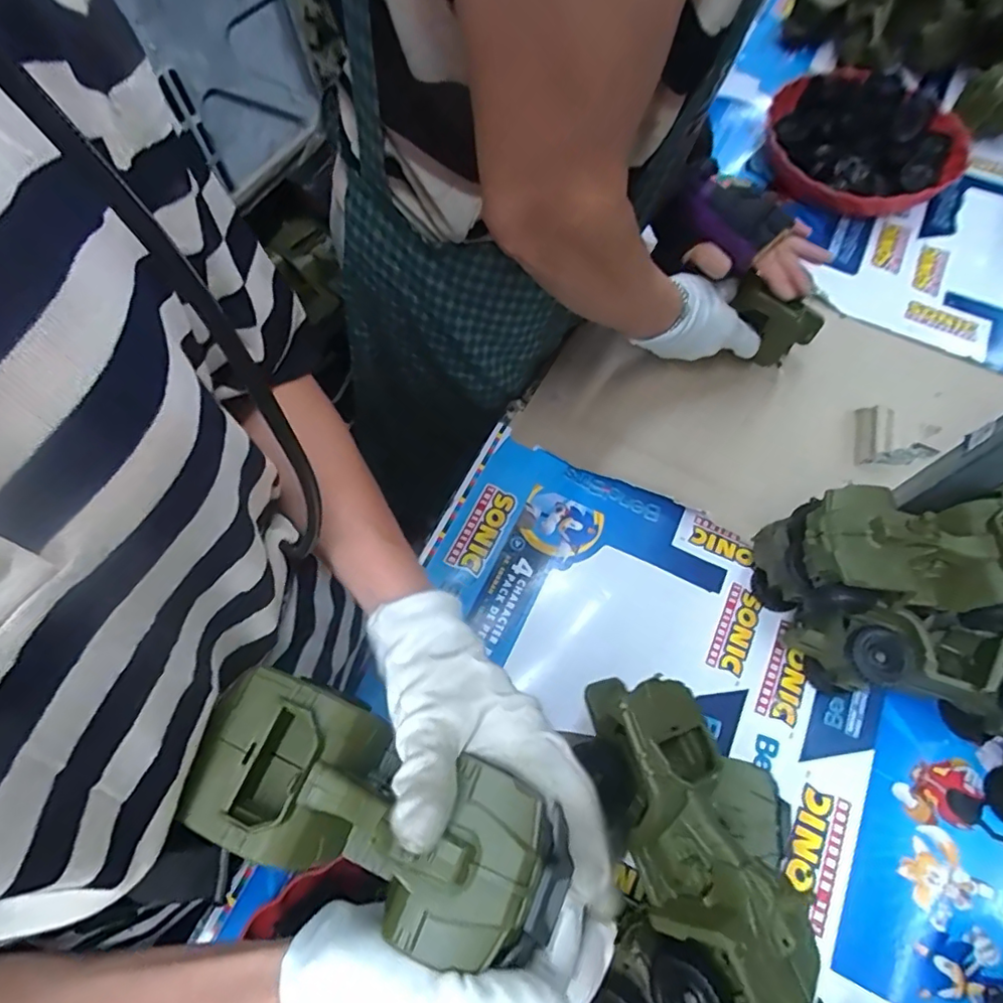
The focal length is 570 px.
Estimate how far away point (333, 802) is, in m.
0.252
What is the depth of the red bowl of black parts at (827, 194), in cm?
75.3
